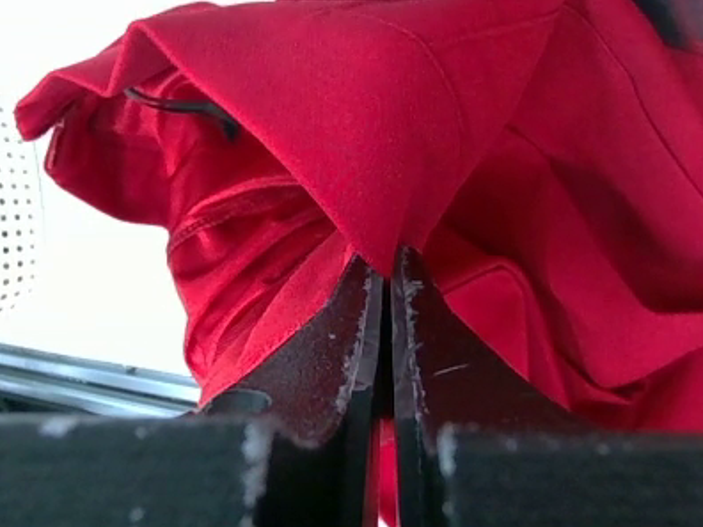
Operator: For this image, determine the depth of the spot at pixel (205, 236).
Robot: 24.2 cm
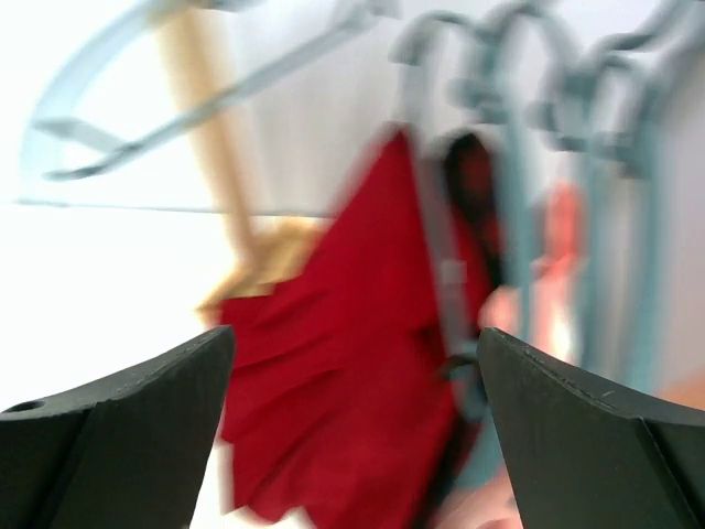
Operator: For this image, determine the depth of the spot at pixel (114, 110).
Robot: 64.6 cm
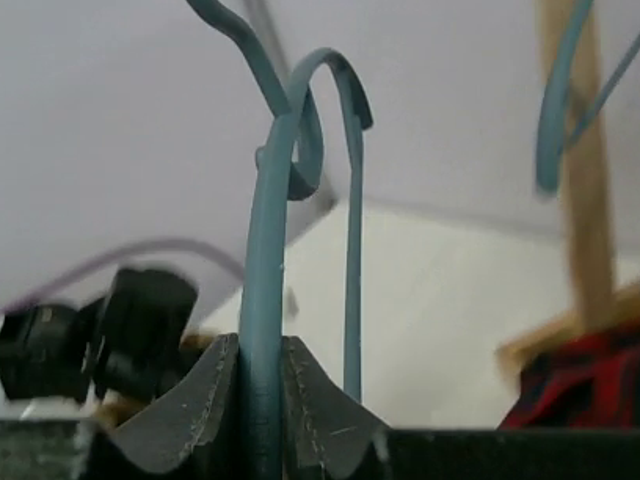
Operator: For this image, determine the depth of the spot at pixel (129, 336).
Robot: 48.9 cm
